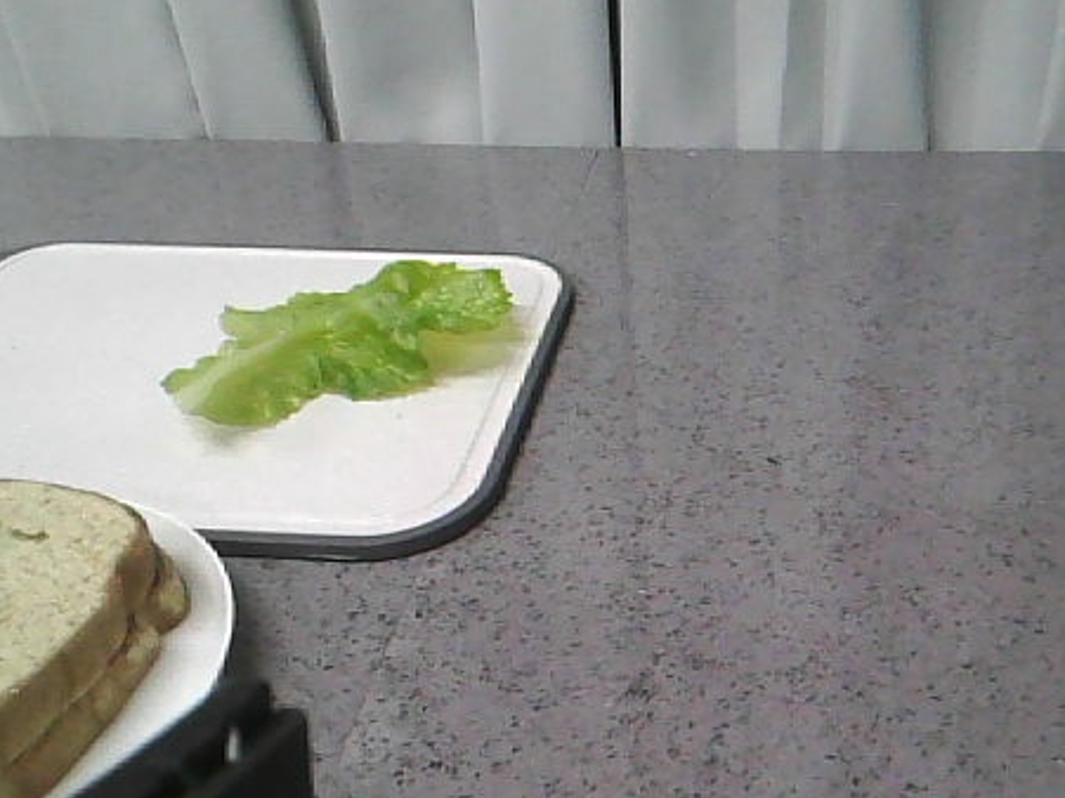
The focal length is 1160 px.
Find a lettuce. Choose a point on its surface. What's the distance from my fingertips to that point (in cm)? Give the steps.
Where the fingertips would meet: at (696, 754), depth ≈ 11.7 cm
Lettuce: at (350, 343), depth ≈ 50.7 cm
Ahead = object depth − fingertip depth = 50.7 − 11.7 = 39.0 cm
Right of the fingertips ≈ -14.0 cm
Down from the fingertips ≈ -7.2 cm
Total distance = √(ahead² + right² + down²) = √(39.0² + (-14.0)² + (-7.2)²) = 42.1 cm
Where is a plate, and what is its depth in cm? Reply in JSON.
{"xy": [183, 676], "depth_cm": 36.1}
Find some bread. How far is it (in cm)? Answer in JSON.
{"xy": [50, 598], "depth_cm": 34.3}
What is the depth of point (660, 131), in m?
0.768
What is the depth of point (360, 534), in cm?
41.9
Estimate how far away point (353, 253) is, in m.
0.622
